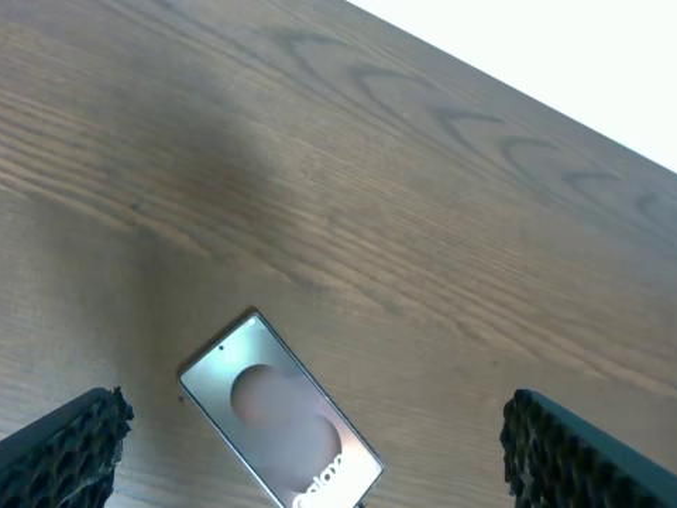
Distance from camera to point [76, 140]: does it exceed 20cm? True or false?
True
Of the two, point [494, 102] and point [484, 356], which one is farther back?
The farther one is point [494, 102].
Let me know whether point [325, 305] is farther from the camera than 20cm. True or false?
True
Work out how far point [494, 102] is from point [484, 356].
It comes to 32.3cm.
